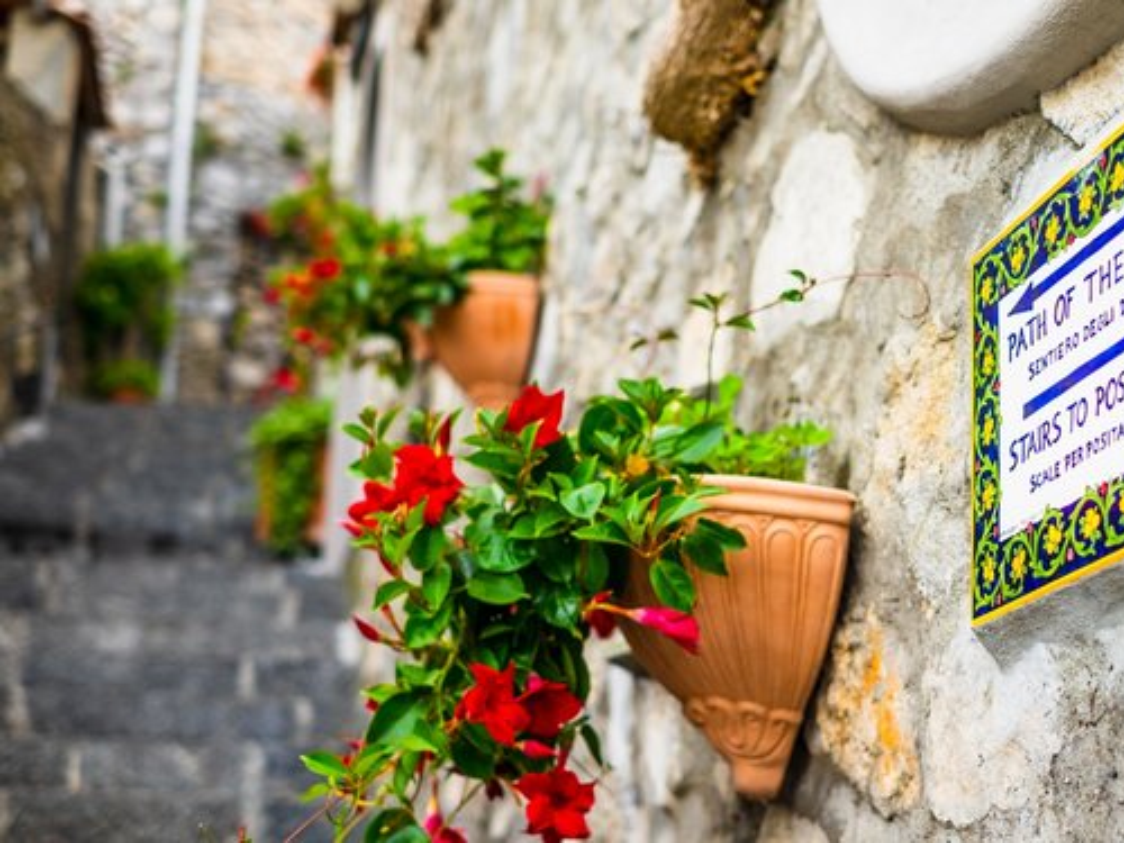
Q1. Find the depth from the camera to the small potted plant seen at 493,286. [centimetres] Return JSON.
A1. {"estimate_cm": 359.3}

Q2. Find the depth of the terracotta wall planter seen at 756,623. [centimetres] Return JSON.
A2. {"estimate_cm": 209.1}

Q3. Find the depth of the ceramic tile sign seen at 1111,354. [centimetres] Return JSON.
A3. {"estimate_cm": 171.5}

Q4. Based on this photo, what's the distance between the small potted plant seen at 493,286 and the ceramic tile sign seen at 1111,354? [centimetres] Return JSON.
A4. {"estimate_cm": 196.7}

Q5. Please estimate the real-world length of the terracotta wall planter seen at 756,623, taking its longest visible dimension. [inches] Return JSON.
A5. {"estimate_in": 10.8}

